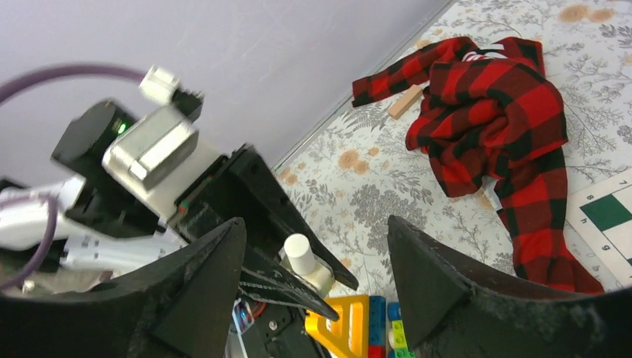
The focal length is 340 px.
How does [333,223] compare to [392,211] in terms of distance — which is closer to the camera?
[392,211]

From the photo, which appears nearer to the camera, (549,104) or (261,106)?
(549,104)

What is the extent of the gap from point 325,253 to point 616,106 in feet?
1.578

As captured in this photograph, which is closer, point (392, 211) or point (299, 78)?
point (392, 211)

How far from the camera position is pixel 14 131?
59.4cm

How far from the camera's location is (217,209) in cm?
22.7

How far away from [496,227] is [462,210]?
0.178ft

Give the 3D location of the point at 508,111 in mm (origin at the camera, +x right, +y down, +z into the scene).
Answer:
(214, -75, 371)

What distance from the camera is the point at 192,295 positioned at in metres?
0.089

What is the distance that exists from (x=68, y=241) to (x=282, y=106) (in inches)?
19.63

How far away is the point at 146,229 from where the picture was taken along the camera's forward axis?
0.317 meters

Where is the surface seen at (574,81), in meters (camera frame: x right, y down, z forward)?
(0.390, -0.146, 0.500)

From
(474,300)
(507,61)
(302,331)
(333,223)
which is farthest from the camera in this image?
(333,223)

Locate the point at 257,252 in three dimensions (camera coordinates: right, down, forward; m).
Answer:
(-0.040, 0.050, 0.227)

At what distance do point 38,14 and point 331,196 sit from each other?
565 millimetres

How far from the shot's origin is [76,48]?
1.855ft

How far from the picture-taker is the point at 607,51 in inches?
19.48

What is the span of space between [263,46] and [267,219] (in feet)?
1.772

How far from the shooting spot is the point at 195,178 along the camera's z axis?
0.740 feet

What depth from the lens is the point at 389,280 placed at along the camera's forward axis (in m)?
0.511

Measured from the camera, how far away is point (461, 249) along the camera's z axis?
47.4cm

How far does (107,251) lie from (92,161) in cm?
30.1

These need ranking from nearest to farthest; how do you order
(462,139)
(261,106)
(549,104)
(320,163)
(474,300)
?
(474,300) → (549,104) → (462,139) → (320,163) → (261,106)
